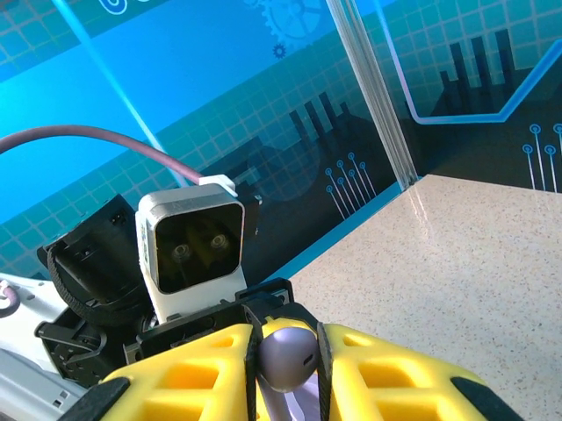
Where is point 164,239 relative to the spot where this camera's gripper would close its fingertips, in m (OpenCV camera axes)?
(-0.051, -0.024, 0.050)

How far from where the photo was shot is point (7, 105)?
0.584 metres

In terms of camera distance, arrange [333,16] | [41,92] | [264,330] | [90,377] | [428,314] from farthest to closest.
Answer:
1. [333,16]
2. [41,92]
3. [428,314]
4. [90,377]
5. [264,330]

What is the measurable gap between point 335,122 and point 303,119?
8.7cm

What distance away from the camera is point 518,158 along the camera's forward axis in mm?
634

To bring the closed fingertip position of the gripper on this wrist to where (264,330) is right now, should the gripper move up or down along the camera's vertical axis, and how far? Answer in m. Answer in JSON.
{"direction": "down", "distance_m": 0.019}

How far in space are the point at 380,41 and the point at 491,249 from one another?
1.645ft

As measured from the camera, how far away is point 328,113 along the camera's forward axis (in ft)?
2.696

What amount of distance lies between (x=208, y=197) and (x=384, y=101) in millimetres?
792

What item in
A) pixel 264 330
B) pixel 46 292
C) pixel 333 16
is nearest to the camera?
pixel 264 330

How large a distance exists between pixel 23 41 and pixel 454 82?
0.778 meters

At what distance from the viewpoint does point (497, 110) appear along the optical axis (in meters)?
0.617

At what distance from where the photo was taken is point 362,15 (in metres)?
0.762

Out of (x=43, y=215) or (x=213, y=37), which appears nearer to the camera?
(x=43, y=215)

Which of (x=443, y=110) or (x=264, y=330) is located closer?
(x=264, y=330)

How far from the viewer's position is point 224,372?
6.5 cm

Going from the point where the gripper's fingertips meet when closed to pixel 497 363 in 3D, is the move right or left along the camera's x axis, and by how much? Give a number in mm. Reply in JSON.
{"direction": "right", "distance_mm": 261}

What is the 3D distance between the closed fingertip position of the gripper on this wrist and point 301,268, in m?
0.720

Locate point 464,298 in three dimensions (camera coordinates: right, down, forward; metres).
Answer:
(0.274, 0.128, 0.514)

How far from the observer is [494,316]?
467 mm

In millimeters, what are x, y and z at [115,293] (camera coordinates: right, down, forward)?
(-106, 50, 217)

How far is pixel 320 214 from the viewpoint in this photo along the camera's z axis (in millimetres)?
870

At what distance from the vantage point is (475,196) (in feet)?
2.316

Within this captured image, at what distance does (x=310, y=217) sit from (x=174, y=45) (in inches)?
18.90

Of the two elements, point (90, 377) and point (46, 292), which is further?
point (46, 292)

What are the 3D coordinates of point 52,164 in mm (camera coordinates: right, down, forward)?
(-422, -91, 624)

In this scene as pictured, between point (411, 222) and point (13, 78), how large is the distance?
79.1 centimetres
